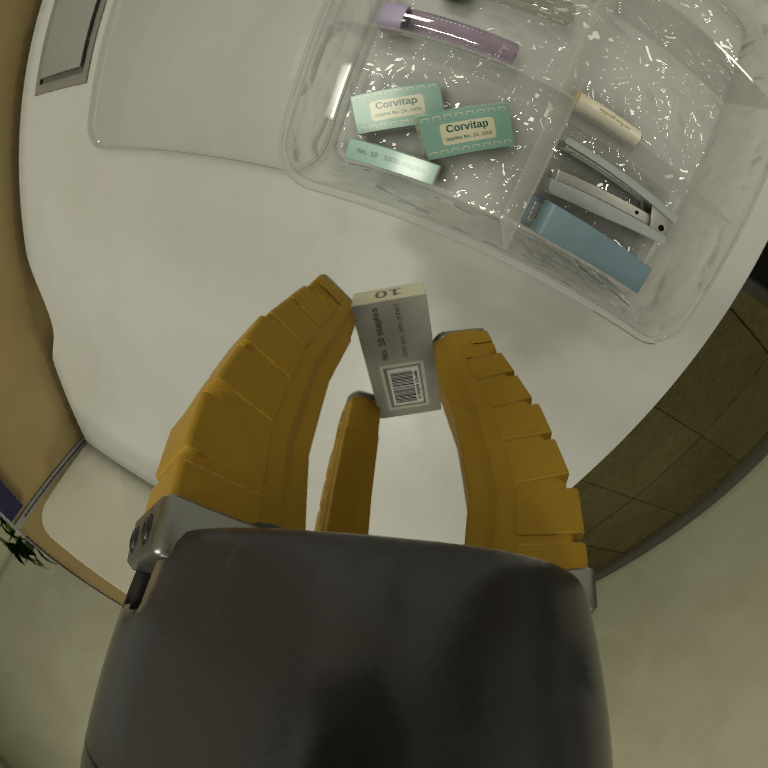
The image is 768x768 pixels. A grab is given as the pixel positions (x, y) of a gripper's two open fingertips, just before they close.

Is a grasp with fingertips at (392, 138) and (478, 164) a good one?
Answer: No

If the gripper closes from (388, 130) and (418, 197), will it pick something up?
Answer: Yes

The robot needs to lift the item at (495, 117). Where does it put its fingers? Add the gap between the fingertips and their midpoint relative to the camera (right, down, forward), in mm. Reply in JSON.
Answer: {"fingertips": [[419, 105], [449, 196]], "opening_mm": 63, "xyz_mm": [31, -142, 174]}

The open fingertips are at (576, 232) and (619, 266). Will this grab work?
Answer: No

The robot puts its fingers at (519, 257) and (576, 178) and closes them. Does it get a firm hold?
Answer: No

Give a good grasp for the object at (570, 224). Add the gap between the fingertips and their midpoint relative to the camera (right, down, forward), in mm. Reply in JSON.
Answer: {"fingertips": [[571, 267], [601, 214]], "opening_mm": 43, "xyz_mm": [133, -93, 184]}

